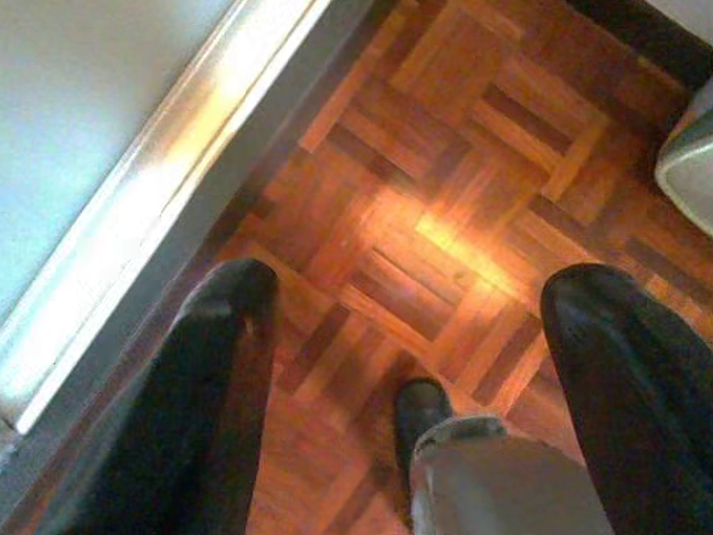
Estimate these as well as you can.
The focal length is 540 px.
point (102, 171) observed depth (meters): 0.469
sensor-to-point (313, 31) distance (meters): 0.516
dist the parquet floor near (478, 180) to point (163, 161) (meters): 0.354
